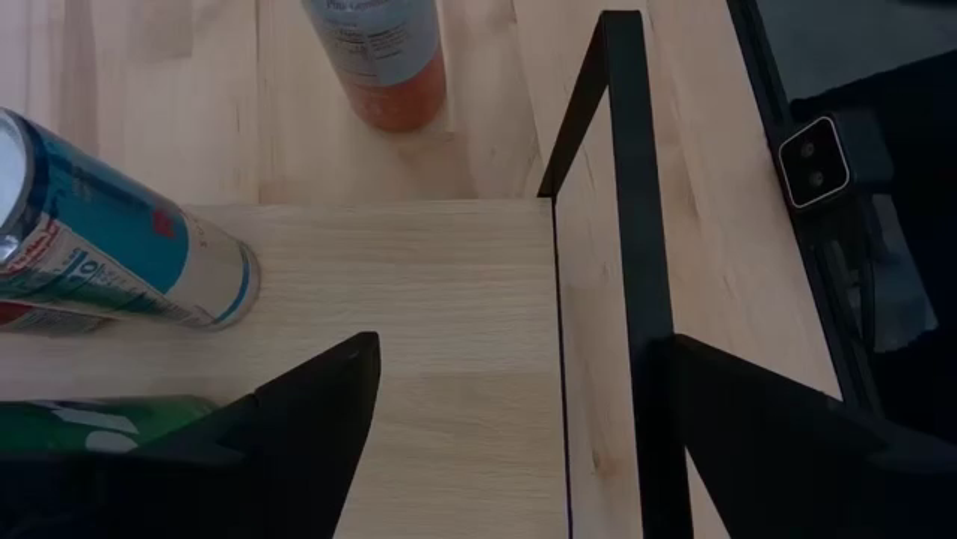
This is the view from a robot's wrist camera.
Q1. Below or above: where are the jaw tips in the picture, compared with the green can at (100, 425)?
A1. above

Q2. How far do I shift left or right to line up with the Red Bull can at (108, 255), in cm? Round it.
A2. 13 centimetres left

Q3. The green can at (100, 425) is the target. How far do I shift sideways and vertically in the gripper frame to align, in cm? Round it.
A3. 14 centimetres left / 4 centimetres down

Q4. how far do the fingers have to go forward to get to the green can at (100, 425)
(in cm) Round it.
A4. 3 centimetres

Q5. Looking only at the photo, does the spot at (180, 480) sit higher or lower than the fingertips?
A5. lower

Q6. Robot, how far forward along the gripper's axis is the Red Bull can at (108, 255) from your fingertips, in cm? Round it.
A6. 5 centimetres

